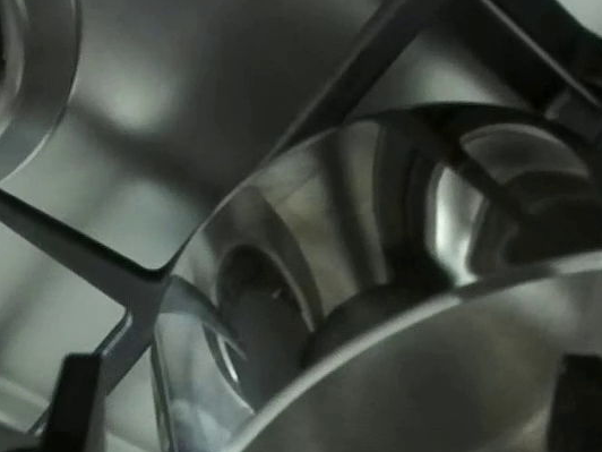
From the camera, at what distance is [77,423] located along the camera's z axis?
12.5 cm

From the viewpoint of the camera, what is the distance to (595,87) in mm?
278

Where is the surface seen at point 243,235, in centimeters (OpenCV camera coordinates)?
(-1.5, 0.2, 21.9)

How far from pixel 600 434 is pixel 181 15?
20.9 centimetres

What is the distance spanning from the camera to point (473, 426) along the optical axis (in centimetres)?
31.1

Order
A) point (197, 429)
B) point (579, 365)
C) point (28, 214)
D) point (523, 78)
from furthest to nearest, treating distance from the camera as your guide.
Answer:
point (523, 78) > point (28, 214) > point (197, 429) > point (579, 365)

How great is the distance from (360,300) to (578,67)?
0.145 metres

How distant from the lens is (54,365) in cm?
34.2

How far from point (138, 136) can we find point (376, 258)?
6.20 inches

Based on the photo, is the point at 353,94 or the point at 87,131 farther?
the point at 87,131

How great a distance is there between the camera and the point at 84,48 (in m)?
0.296

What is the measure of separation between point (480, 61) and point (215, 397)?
15.4 centimetres

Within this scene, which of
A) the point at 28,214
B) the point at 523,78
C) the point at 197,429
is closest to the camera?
the point at 197,429

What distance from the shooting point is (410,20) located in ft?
0.790

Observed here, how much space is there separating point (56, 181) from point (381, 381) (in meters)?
0.143

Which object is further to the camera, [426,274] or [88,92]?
[88,92]

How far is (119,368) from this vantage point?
0.876 feet

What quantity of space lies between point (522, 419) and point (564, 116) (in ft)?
0.351

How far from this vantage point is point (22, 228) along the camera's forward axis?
0.235 meters

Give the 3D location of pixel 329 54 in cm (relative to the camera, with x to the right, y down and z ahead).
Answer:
(0.9, -6.2, 31.8)

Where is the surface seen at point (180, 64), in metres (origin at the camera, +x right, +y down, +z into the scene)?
(-0.045, -0.059, 0.307)

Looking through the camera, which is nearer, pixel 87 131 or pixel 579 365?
pixel 579 365

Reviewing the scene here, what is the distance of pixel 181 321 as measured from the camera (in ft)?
0.731
